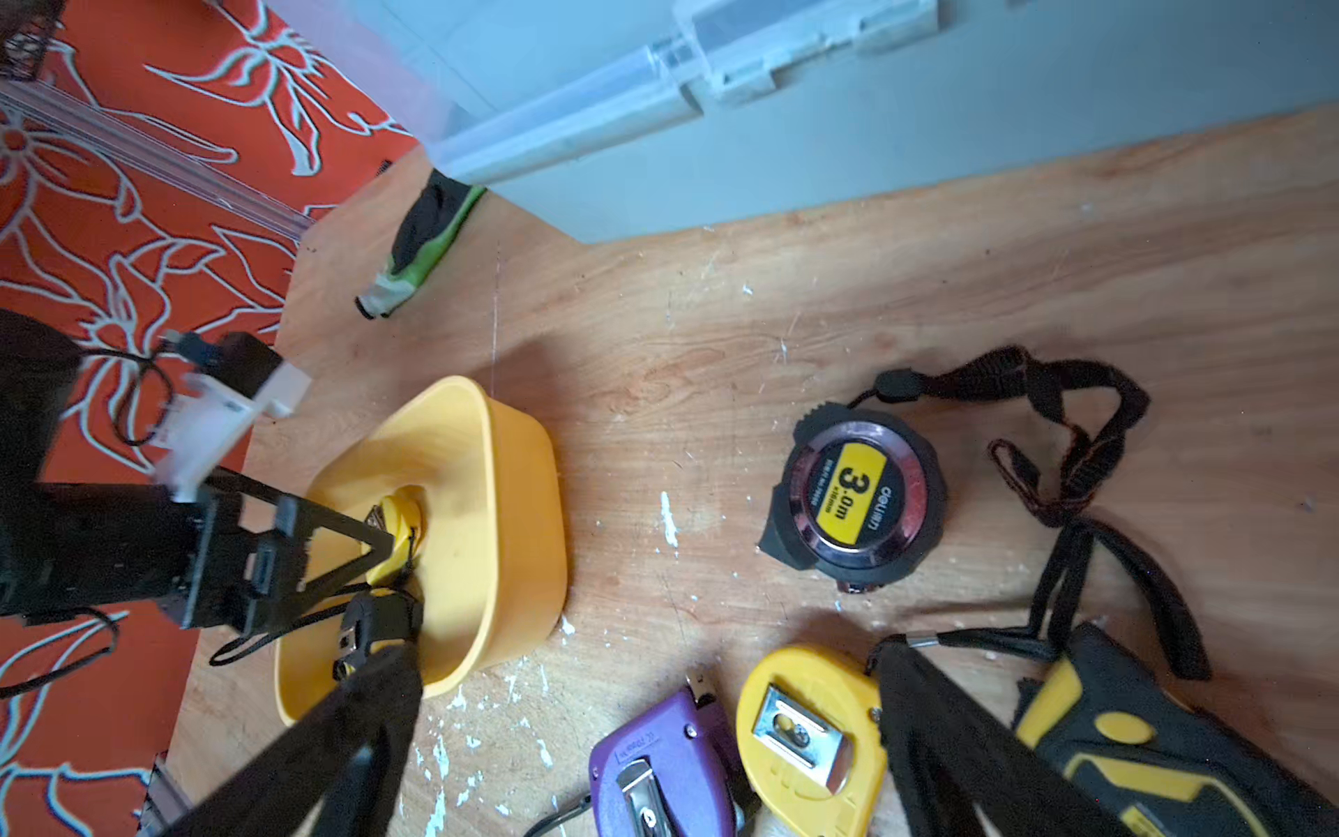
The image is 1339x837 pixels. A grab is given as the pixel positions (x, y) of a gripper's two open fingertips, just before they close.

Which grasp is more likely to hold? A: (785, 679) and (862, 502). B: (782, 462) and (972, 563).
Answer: B

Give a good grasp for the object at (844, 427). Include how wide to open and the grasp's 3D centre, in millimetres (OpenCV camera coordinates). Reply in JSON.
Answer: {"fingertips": [[778, 473], [981, 545]], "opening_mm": 80, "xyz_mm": [87, 37, 193]}

